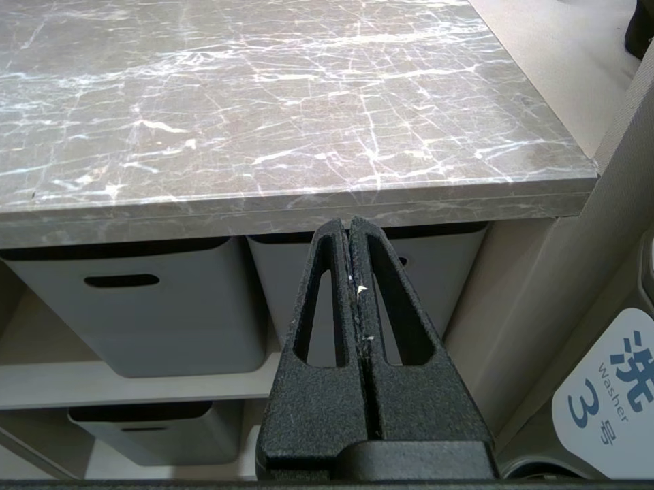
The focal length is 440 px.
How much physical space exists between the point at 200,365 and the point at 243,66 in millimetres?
420

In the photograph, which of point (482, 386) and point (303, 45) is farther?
point (482, 386)

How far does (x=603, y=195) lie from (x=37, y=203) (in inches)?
15.44

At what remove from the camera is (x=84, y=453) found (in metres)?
0.917

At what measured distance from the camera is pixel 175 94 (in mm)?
389

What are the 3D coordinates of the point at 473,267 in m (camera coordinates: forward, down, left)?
(0.505, 0.025, -0.164)

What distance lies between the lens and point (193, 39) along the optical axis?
47.5 cm

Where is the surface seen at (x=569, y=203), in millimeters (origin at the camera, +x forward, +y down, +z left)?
(320, -30, -173)

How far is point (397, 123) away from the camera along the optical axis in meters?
0.344

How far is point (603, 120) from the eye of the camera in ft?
1.138

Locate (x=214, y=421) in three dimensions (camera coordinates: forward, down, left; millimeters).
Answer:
(758, 308, 199)

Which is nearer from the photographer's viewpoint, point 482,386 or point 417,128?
point 417,128

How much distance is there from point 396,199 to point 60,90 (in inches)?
13.23

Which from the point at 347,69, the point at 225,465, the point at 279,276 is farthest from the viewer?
the point at 225,465

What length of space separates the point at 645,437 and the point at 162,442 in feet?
2.559

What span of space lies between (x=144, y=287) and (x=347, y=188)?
0.930 feet

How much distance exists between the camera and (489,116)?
0.349 m

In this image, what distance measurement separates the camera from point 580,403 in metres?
0.309

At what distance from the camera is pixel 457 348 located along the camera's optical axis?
1.945 feet

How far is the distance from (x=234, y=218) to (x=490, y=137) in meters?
0.197

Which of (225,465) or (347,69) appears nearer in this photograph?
(347,69)

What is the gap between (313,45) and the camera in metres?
0.449

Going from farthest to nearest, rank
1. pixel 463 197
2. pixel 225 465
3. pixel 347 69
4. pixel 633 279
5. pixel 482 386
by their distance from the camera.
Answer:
pixel 225 465, pixel 482 386, pixel 347 69, pixel 463 197, pixel 633 279
